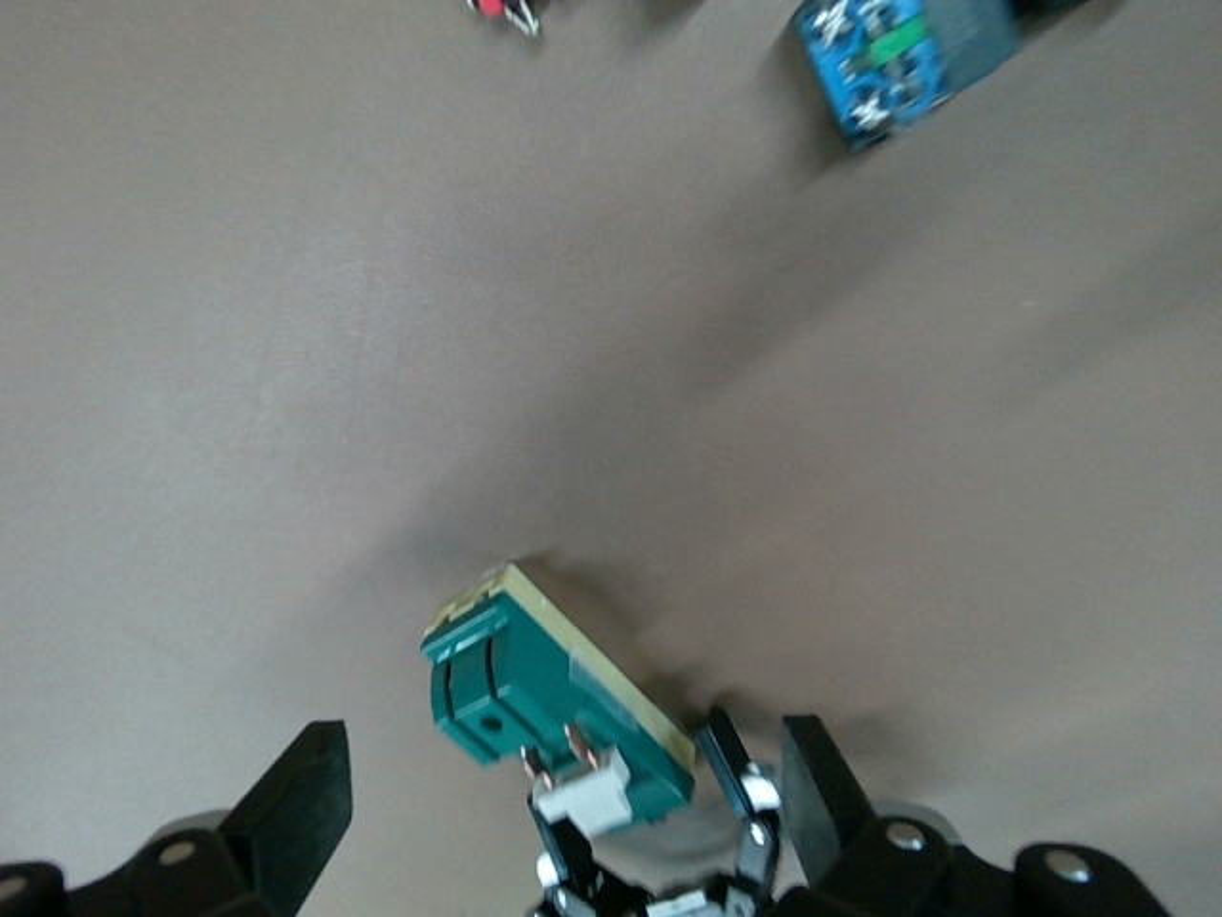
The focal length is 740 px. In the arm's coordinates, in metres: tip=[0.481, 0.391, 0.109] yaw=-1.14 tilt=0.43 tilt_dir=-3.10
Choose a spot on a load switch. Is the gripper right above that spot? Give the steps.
Load switch: pixel (556, 702)
Where the gripper would land: (634, 479)
Error right in the picture ≈ -0.024 m
Error up in the picture ≈ -0.074 m
Picture right, in the arm's axes = (cos(yaw), sin(yaw)) = (cos(-1.14), sin(-1.14)) = (0.418, -0.909)
Picture up, in the arm's axes = (-sin(yaw), cos(yaw)) = (0.909, 0.418)
Move = error right × picture right + error up × picture up = -0.024 × (0.418, -0.909) + (-0.074) × (0.909, 0.418) = (-0.077, -0.009) m
Target = tip + move = (0.481, 0.391) + (-0.077, -0.009) = (0.404, 0.382) m
Length of the move = √((-0.077)² + (-0.009)²) = 0.078 m
Lined up (within 0.02 m)? 0.078 ≥ 0.02, so no
